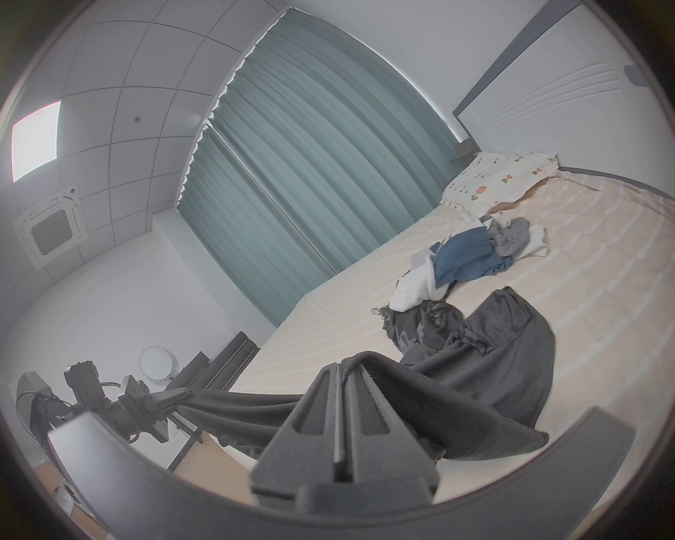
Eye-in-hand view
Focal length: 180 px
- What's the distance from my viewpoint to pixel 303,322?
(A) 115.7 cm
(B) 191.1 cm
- A
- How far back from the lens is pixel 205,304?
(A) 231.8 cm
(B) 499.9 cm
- A
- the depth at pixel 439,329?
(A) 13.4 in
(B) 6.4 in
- A
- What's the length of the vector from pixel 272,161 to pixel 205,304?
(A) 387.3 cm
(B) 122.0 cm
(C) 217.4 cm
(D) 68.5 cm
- C
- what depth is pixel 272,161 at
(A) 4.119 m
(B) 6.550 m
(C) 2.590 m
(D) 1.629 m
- D
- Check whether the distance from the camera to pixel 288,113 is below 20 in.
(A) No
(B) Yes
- A
